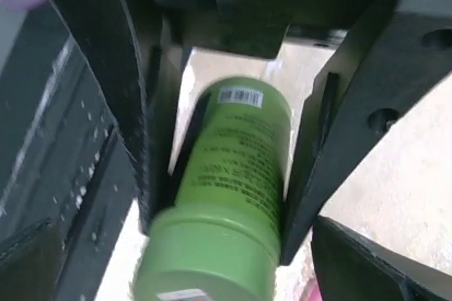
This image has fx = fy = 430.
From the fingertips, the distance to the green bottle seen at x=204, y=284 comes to 2.3 cm.
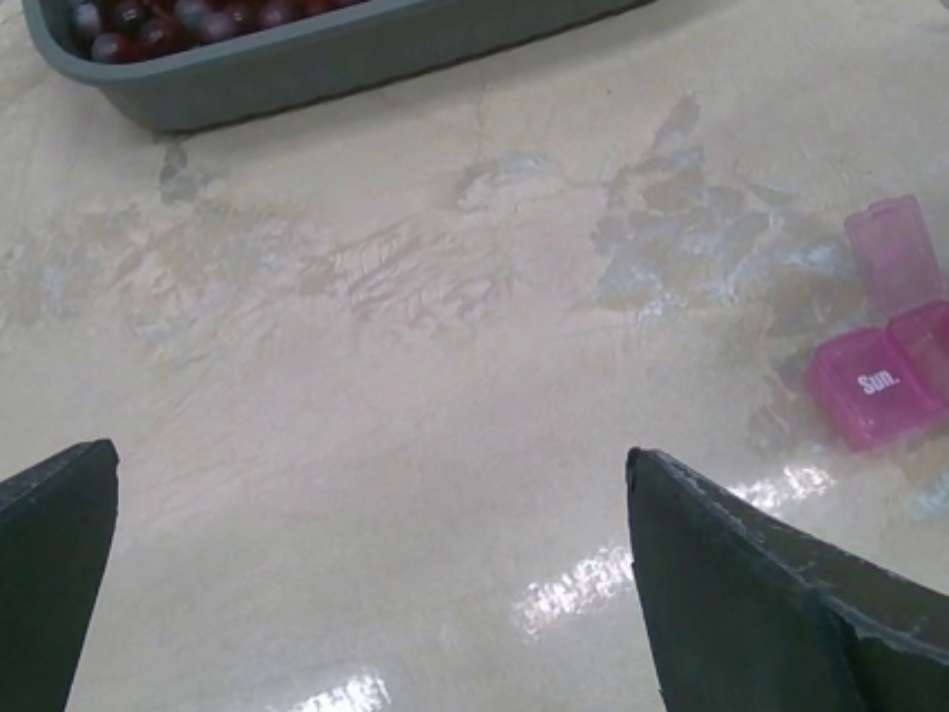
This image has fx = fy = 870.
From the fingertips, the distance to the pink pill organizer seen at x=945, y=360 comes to 25.4 cm.
